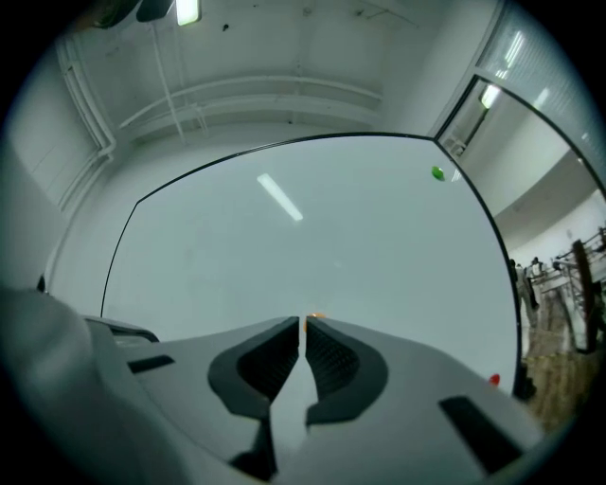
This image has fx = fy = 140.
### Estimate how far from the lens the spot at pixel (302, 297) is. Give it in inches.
6.7 inches

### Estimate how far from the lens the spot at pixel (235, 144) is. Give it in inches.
48.7 inches

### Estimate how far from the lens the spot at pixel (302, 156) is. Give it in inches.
11.2 inches

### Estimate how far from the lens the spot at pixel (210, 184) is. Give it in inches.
11.9 inches

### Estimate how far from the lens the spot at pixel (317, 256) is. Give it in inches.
7.4 inches

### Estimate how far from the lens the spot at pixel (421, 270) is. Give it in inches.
6.1 inches

